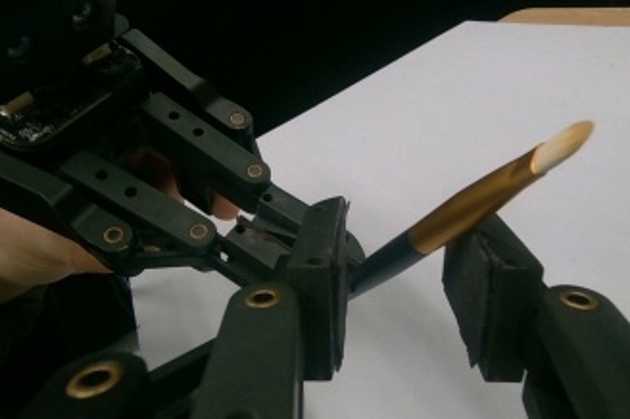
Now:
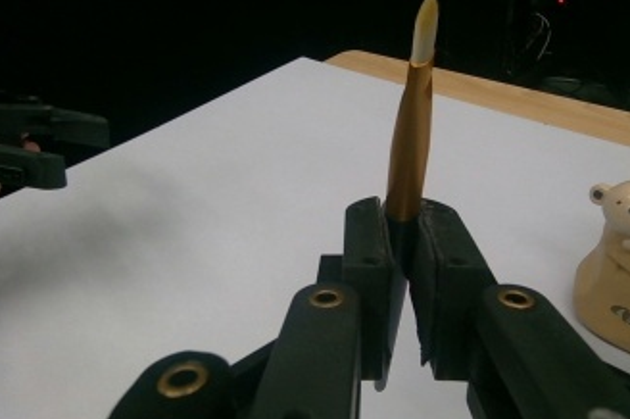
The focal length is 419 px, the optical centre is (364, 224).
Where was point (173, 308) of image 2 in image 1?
[361, 301]
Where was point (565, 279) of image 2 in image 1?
out of view
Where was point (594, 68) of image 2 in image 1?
out of view
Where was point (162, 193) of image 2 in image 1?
[328, 169]
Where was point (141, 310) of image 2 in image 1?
hidden
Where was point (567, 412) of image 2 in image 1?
on the gripper
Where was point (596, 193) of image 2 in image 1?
out of view
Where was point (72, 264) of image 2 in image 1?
hidden
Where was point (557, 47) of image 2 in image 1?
out of view
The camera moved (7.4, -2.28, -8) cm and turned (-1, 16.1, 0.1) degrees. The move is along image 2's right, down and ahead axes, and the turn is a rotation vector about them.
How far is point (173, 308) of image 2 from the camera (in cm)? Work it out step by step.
Match in image 1: (361, 301)
Lens distortion: small
Corrected for the turn = (361, 301) rotated by (1, -16.1, -0.1) degrees = (240, 297)
Shift in x = 240 - 173 = 67 px
Pixels from centre = 240 - 364 = -124 px
Depth = (focal length * move right - pixels from centre * move ahead) / shift = (419 * 7.4 - (-124) * (-8)) / 67 = (3100.6 - 992) / 67 = 2108.6 / 67 = 31.5 cm
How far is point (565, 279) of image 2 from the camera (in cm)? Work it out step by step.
Match in image 1: out of view, so can't triangulate
Depth ~ 27.6 cm
